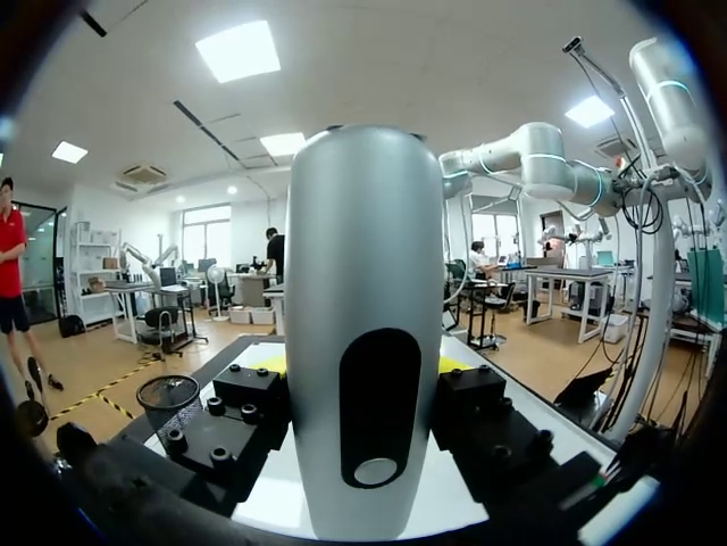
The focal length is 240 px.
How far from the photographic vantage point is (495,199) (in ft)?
15.217

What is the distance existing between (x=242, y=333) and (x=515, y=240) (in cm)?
532.1

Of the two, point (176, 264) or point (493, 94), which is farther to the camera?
point (176, 264)

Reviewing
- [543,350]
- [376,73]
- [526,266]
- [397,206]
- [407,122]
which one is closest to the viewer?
[397,206]

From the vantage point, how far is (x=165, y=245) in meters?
4.608

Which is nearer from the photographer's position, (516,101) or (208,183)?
(516,101)

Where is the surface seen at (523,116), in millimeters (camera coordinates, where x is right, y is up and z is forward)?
(1933, 1796, 1988)

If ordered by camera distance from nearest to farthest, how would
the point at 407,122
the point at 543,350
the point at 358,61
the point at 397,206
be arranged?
1. the point at 397,206
2. the point at 358,61
3. the point at 543,350
4. the point at 407,122

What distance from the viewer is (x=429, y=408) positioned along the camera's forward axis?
0.077m

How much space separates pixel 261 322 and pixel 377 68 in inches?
145.31

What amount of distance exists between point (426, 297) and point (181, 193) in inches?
220.37

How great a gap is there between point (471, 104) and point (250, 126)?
256.7 cm

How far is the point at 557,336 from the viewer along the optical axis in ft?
6.814

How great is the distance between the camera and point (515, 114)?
1992mm

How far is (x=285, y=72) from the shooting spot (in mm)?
1501

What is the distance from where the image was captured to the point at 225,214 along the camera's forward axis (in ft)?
16.578

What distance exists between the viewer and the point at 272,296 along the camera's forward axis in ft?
5.411

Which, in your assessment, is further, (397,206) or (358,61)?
(358,61)

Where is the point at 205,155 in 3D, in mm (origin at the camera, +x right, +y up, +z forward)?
(-2329, 1635, 2722)

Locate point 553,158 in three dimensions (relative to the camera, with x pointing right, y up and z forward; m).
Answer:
(0.426, 0.239, 0.368)

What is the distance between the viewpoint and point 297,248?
3.04 inches

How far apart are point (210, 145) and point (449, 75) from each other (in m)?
2.997

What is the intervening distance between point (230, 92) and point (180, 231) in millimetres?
4966
